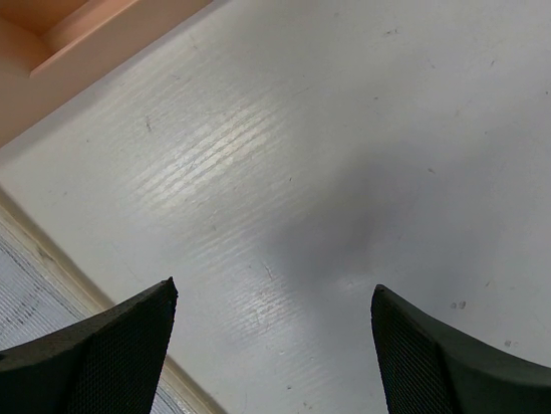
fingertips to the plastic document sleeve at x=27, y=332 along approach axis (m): 0.032
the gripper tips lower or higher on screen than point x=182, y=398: higher
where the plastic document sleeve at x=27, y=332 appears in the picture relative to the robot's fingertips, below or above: below
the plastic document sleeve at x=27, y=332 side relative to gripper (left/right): left
